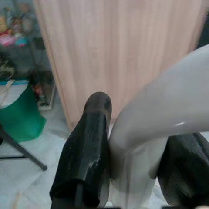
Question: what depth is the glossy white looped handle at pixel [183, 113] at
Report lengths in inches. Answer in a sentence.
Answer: In camera coordinates, the glossy white looped handle at pixel [183, 113] has a depth of 2.7 in.

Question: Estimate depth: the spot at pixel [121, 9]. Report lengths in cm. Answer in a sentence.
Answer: The z-distance from the camera to the spot at pixel [121, 9] is 56.0 cm.

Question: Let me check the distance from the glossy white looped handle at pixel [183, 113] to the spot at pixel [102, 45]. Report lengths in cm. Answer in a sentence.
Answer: The real-world distance between the glossy white looped handle at pixel [183, 113] and the spot at pixel [102, 45] is approximately 61.0 cm.

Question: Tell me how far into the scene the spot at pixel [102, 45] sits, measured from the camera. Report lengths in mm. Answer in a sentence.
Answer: In camera coordinates, the spot at pixel [102, 45] has a depth of 636 mm.

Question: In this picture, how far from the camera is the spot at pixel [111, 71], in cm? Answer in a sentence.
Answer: The estimated depth of the spot at pixel [111, 71] from the camera is 71.6 cm.

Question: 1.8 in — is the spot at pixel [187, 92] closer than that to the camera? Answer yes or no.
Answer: no

